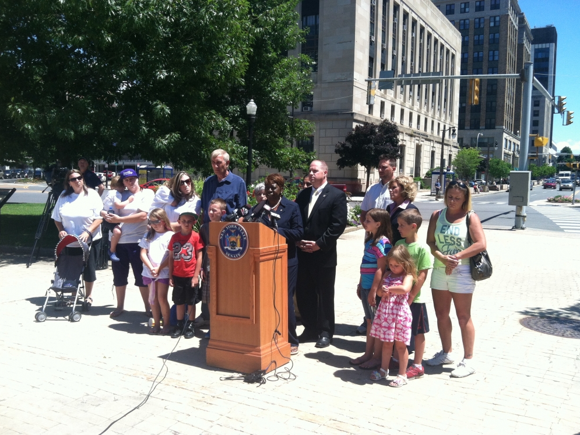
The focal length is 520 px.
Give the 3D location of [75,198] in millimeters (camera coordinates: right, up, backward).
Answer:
(-3040, 269, -7338)

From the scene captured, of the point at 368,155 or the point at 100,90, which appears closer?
the point at 100,90

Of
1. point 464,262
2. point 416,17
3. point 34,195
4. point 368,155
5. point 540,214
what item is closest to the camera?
point 464,262

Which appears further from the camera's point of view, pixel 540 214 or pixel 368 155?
pixel 368 155

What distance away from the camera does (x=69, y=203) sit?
7.30 meters

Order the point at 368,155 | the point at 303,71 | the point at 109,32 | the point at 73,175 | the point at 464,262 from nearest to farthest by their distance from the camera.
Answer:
1. the point at 464,262
2. the point at 73,175
3. the point at 109,32
4. the point at 303,71
5. the point at 368,155

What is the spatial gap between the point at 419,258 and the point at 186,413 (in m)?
2.54

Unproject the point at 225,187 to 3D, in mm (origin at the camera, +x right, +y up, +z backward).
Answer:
(-789, 370, -6375)

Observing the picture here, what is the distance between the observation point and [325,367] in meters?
5.32

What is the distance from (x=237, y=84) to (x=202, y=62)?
392 centimetres

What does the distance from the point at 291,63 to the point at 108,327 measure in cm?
1474

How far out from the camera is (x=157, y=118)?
11.9 meters

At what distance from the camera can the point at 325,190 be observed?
233 inches

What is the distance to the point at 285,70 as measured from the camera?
1903cm

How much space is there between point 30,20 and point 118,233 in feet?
24.2

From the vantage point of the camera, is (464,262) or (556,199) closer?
(464,262)

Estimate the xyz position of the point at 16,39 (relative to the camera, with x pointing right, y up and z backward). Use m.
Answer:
(-6.10, 3.97, -11.53)

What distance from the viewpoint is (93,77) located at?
1229cm

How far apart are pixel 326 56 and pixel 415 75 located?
86.4 ft

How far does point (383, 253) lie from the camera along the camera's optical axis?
5.24 m

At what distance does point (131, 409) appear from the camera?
4.29 metres

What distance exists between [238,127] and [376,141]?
2837 centimetres

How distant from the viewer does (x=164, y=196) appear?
22.0 feet
